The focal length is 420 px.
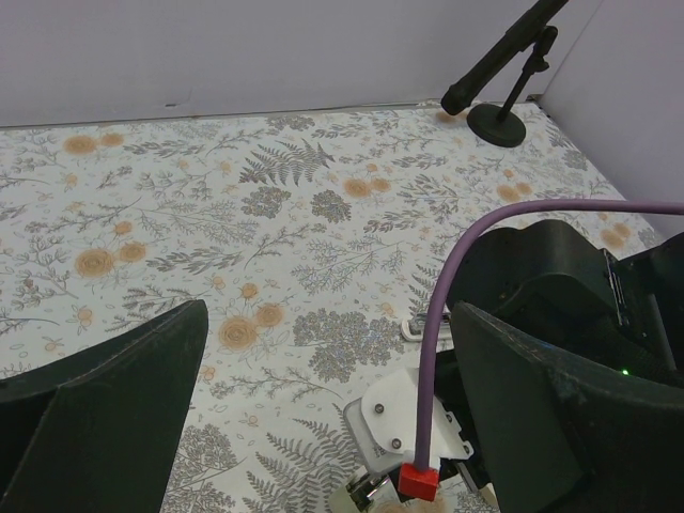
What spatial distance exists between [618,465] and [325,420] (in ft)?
1.24

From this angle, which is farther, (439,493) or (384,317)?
(384,317)

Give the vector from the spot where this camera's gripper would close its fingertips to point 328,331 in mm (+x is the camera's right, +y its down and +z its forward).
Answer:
(-4, 63, 326)

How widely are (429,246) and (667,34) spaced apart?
22.39 inches

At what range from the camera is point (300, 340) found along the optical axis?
0.46m

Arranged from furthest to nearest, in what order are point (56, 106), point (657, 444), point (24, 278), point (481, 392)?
point (56, 106)
point (24, 278)
point (481, 392)
point (657, 444)

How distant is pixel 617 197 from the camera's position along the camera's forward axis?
75.1cm

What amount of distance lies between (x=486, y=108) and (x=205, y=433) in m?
0.75

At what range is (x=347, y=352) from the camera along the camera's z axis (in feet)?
1.53

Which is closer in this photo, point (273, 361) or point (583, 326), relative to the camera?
point (583, 326)

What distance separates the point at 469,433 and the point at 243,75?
60.3 cm

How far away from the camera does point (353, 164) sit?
2.147 feet

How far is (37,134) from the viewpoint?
0.56m

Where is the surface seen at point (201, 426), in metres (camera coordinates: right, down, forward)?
(-0.124, 0.156, 0.391)

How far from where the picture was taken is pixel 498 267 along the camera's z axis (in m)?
0.22

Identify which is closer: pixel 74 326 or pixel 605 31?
pixel 74 326

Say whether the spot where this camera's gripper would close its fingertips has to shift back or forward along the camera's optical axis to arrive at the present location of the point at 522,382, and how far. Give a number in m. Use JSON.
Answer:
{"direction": "back", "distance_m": 0.053}

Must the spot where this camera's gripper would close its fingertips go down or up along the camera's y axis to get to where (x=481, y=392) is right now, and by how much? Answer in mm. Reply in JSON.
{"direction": "down", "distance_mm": 20}

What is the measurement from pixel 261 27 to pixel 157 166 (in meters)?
0.25

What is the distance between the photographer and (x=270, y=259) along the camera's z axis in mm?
518

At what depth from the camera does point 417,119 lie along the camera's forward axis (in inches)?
30.13

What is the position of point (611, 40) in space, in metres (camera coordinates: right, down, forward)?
(0.522, -0.413, 0.776)

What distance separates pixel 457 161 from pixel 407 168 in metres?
0.10

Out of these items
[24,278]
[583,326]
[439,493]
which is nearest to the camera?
[583,326]

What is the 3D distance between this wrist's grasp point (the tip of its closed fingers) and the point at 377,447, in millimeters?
117

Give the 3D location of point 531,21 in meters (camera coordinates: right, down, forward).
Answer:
(0.301, -0.362, 0.630)

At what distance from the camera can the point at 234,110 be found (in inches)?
27.41
